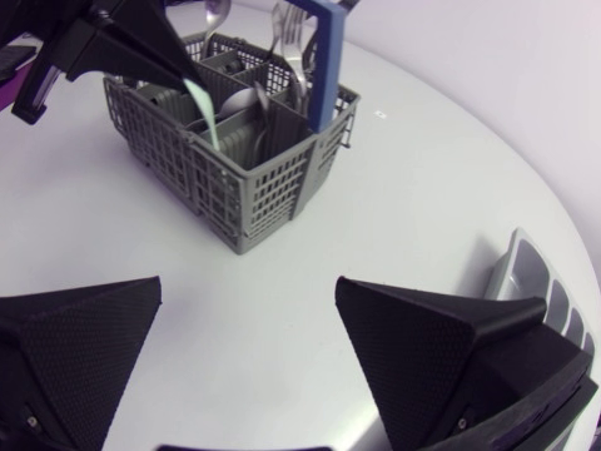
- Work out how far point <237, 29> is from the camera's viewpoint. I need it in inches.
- about 22.7 in
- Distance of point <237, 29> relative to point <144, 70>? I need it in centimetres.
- about 61.3 cm
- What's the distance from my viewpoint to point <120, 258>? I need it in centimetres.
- about 23.3 cm
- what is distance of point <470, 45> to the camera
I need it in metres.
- about 0.459 m
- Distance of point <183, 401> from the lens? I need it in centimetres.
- about 18.2 cm
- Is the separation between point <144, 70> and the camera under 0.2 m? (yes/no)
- yes
